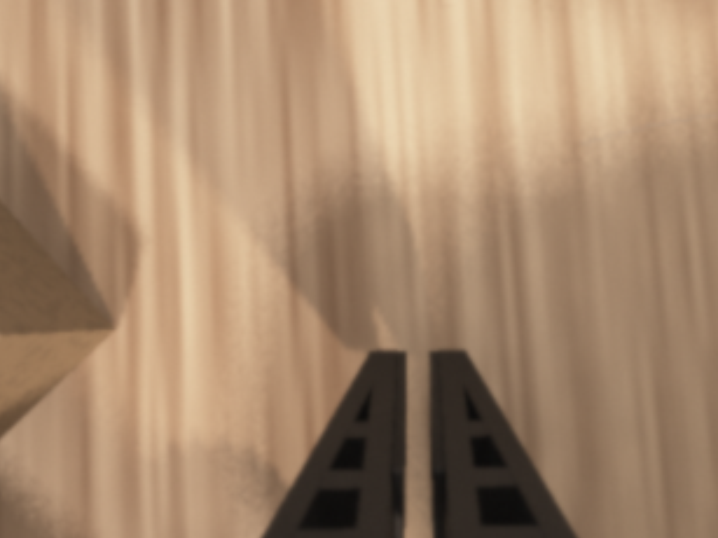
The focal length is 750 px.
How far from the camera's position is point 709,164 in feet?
0.389

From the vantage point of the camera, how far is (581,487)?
0.119 metres

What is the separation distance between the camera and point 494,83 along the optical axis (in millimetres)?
125

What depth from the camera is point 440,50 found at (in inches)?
4.98

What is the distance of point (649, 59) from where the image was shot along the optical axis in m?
0.121

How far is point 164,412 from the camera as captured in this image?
13.0 cm

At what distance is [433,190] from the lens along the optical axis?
12.5 centimetres

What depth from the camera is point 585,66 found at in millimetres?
123
